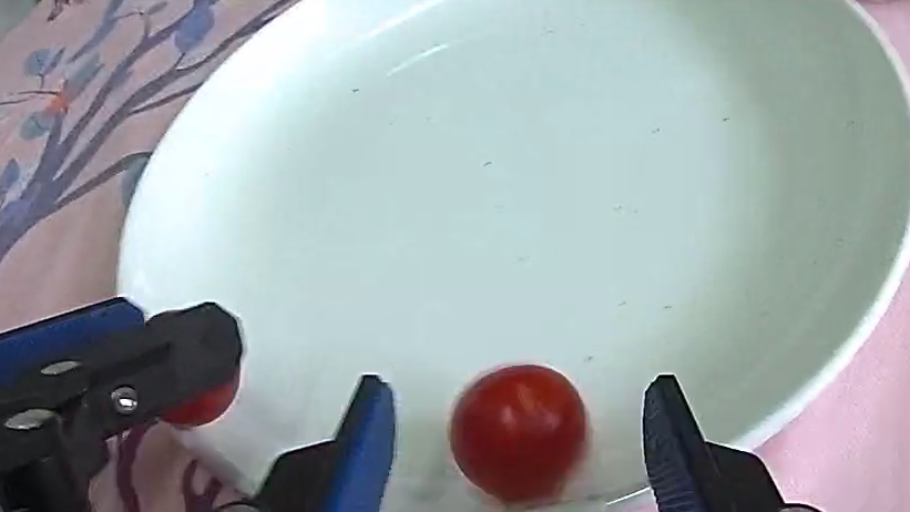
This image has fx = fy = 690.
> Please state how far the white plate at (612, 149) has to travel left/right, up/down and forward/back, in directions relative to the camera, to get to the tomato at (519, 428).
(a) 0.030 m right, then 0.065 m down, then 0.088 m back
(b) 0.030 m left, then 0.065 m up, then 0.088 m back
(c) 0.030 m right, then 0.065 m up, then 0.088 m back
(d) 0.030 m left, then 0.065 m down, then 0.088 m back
(d)
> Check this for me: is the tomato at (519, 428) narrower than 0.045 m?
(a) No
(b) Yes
(b)
